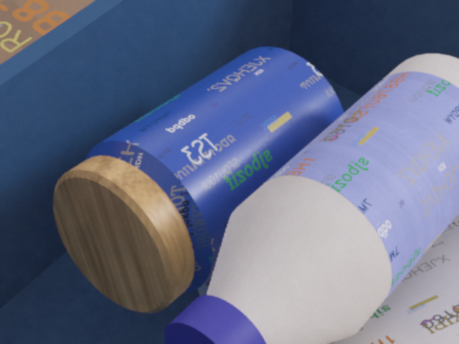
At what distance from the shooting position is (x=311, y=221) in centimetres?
24.5

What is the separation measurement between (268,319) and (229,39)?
215 millimetres

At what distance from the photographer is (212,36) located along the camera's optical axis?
0.409 metres

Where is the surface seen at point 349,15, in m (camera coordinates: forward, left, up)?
(0.436, -0.063, 0.083)

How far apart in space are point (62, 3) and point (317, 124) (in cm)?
25.3

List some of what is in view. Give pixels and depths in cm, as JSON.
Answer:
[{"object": "jar", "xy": [187, 175], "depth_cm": 29.4}]

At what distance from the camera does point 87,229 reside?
308mm

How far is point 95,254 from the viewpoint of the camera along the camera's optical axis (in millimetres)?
314

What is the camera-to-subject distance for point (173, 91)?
0.405 m

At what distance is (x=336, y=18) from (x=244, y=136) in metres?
0.156

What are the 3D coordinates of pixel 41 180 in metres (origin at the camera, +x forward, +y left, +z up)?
(0.355, 0.081, -0.004)

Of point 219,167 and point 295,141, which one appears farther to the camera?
point 295,141

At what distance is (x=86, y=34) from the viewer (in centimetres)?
33.1

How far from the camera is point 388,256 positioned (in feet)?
0.835

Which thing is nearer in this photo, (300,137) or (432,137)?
(432,137)

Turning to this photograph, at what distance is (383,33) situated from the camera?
0.428 meters

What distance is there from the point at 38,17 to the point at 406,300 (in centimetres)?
33.0

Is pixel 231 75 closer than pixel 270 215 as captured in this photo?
No
